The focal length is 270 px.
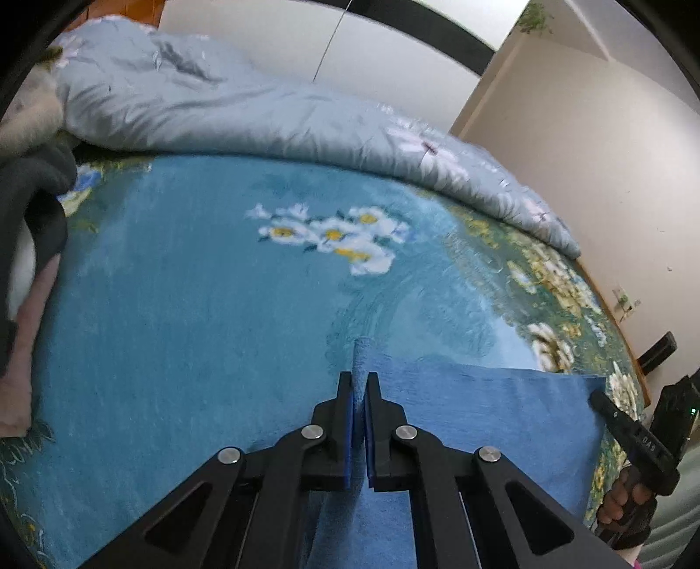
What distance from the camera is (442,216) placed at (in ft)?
1.575

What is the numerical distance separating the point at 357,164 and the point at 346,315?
34.1cm

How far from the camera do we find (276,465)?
62 millimetres

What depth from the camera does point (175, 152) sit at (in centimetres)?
31.7

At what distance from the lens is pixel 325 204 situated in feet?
1.188

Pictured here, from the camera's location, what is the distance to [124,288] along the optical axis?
176 mm

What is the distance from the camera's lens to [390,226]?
0.385 meters

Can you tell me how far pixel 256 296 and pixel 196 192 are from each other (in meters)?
0.194

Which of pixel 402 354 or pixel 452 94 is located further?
pixel 452 94

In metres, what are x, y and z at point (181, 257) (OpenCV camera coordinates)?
(-0.170, -0.050, 0.221)

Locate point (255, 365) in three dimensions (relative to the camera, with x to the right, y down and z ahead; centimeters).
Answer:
(-7.5, 4.3, 19.1)

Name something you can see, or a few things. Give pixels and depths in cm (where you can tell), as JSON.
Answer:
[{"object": "blue cloth", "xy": [481, 420]}, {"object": "rolled pale-blue quilt", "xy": [271, 118], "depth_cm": 38.0}, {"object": "flowered bedspread", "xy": [197, 284], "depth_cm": 21.2}]

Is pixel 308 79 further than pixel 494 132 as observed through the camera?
No

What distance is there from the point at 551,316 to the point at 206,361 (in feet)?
1.816

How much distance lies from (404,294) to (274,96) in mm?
541

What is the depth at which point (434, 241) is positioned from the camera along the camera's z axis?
403 millimetres

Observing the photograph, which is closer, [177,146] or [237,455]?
[237,455]

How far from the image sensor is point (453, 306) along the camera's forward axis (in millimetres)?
320
